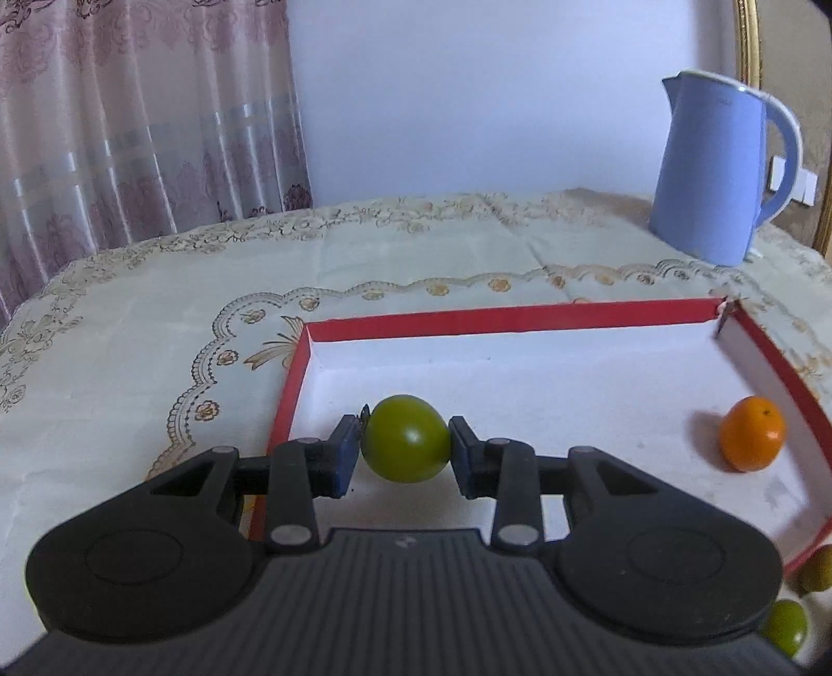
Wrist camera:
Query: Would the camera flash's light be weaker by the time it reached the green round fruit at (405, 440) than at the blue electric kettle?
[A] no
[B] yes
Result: [A]
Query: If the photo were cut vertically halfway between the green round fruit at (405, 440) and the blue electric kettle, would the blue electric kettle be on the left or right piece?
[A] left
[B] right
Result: [B]
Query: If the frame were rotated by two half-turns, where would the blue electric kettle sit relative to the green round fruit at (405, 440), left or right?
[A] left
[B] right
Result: [B]
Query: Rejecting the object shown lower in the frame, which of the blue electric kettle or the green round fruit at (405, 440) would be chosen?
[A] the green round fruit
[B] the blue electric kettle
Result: [B]
